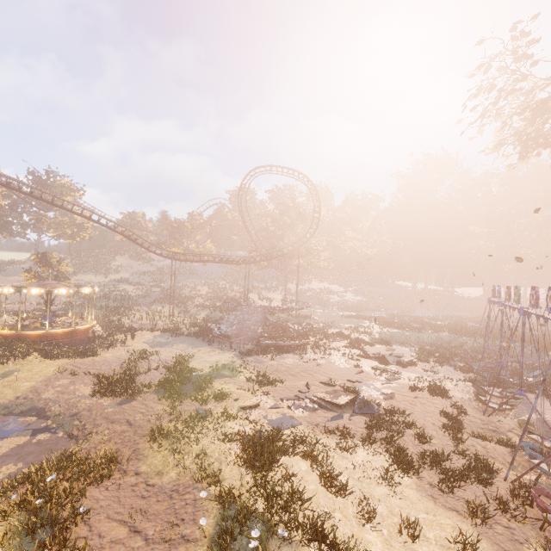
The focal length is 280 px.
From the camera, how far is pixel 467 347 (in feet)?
101

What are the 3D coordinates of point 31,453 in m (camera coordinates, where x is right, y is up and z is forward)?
(-9.78, -7.12, 11.04)

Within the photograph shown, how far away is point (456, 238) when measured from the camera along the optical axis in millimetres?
70375

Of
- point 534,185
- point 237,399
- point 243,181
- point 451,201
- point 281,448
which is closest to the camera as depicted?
point 281,448

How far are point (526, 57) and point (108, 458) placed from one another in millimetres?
30368

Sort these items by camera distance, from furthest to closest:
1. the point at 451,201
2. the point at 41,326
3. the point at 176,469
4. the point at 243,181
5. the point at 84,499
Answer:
1. the point at 451,201
2. the point at 243,181
3. the point at 41,326
4. the point at 176,469
5. the point at 84,499

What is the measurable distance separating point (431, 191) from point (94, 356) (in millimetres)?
84487

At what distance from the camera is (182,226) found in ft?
178

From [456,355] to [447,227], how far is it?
48.0 meters

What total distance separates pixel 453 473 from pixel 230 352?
18.4 meters

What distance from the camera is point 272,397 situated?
16.4m

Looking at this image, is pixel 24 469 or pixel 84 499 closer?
pixel 84 499

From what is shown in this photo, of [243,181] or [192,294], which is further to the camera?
[192,294]

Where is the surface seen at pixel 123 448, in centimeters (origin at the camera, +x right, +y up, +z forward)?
(-617, -701, 1120)

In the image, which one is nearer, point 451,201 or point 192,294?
point 192,294

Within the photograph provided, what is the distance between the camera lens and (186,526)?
298 inches

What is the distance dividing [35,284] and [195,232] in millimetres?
31688

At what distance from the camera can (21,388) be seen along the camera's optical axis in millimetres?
15781

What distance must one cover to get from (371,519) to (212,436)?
6461 mm

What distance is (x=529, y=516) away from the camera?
27.6ft

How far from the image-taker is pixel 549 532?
8.38m

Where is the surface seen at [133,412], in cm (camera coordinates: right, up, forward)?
(-700, -674, 1353)

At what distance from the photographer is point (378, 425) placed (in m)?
13.6
